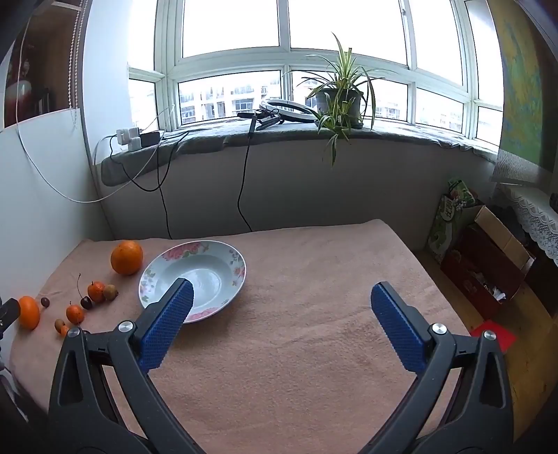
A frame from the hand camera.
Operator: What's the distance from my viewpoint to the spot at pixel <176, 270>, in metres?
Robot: 0.337 m
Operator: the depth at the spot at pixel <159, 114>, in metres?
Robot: 1.009 m
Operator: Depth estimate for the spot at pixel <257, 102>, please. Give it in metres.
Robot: 1.150 m
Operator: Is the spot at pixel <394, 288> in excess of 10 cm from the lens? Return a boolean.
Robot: true
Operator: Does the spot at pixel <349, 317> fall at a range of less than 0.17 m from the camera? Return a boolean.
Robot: false
